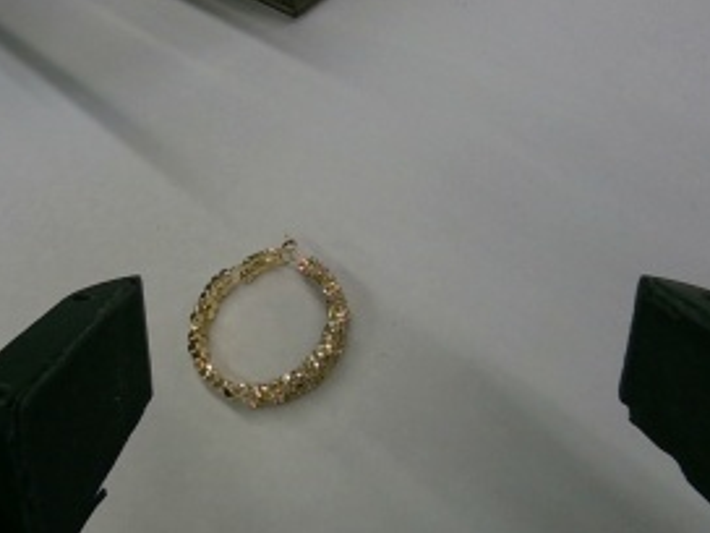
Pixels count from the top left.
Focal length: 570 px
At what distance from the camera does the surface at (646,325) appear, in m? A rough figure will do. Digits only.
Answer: 0.09
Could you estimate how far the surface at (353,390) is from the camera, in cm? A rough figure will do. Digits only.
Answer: 14
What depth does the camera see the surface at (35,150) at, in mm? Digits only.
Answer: 212
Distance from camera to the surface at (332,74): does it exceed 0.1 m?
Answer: yes
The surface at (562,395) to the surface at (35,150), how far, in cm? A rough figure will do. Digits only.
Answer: 20
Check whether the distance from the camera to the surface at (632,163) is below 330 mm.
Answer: yes
